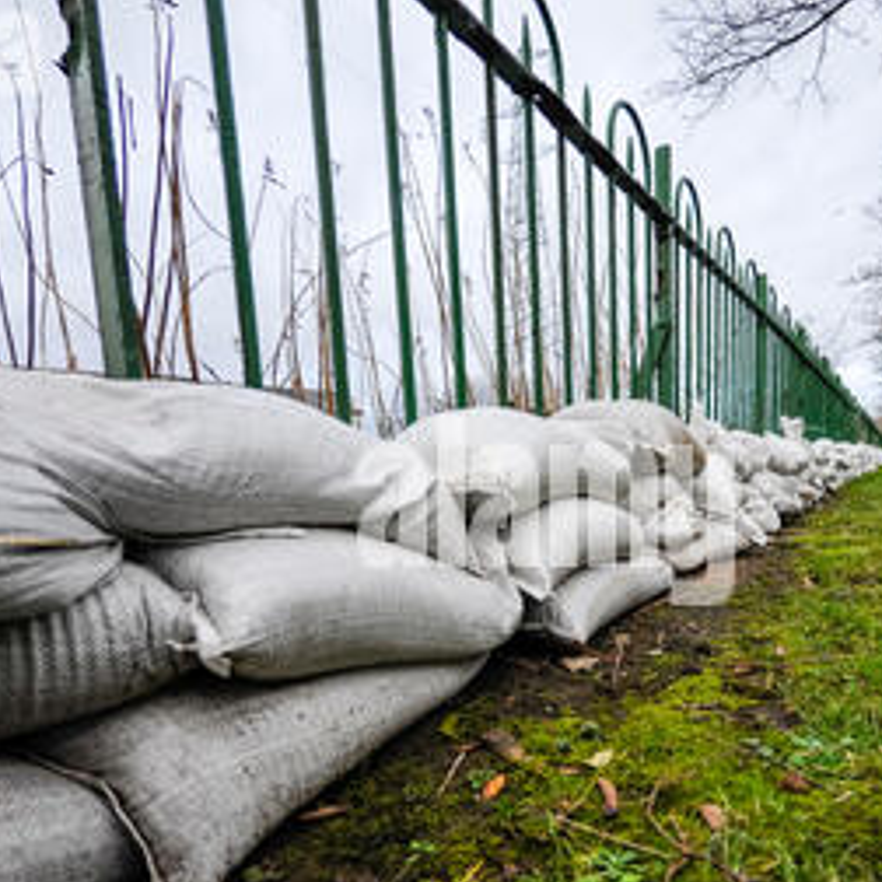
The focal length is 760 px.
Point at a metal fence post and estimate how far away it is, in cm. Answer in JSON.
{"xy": [663, 288], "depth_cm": 224.1}
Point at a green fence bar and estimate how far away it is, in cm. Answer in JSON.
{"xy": [453, 218], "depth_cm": 130.7}
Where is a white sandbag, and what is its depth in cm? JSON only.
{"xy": [211, 456], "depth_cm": 65.8}
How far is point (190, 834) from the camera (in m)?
0.572
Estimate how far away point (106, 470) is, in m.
0.596
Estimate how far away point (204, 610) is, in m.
0.636
